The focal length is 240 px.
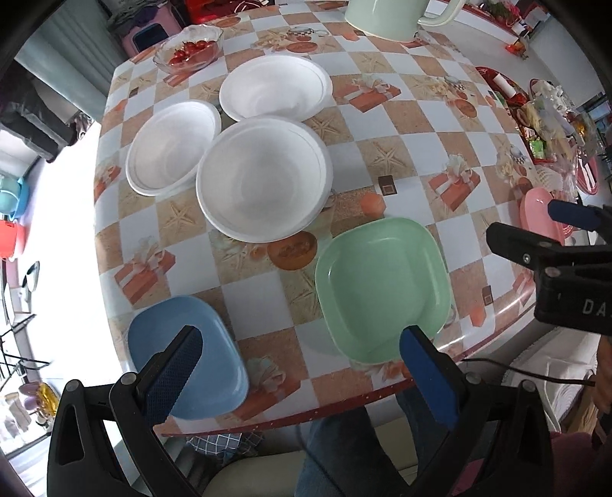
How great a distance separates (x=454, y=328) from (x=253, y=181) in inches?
10.74

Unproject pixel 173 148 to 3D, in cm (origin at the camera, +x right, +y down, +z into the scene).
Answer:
(-14.8, -13.1, 22.2)

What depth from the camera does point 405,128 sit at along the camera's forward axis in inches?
9.47

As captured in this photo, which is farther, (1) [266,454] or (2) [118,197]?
(1) [266,454]

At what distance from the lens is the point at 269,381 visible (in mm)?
226

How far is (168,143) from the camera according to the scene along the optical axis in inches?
8.76

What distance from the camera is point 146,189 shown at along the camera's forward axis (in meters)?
0.207

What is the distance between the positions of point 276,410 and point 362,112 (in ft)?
1.200

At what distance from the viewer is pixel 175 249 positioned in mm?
236

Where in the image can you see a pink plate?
(536, 210)

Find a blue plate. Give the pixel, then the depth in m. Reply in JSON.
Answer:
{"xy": [214, 344], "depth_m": 0.222}

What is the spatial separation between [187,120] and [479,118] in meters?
0.425

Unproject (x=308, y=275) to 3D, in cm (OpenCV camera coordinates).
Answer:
(0.8, 1.4, 23.3)

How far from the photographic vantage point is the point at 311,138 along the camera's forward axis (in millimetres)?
207

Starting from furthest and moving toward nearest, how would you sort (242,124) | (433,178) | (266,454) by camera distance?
1. (266,454)
2. (433,178)
3. (242,124)

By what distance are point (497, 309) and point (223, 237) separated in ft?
1.141

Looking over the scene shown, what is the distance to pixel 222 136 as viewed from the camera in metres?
0.207

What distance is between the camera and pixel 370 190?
9.25 inches

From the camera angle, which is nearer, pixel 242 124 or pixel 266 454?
pixel 242 124

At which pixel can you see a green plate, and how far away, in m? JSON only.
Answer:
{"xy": [382, 283], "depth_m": 0.219}
